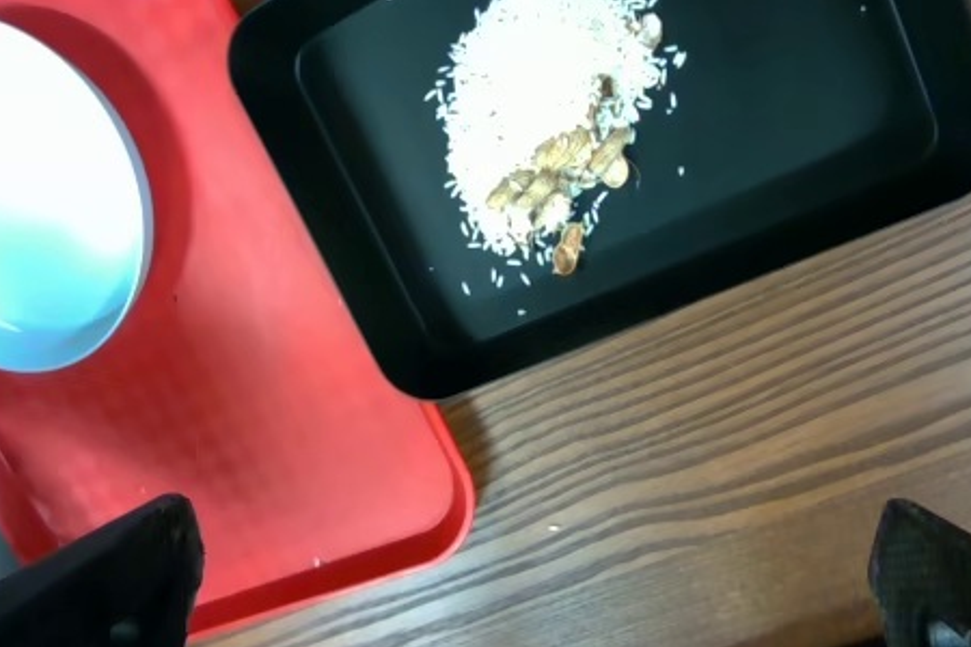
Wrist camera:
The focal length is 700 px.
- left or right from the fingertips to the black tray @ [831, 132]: right
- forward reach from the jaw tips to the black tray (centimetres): 22
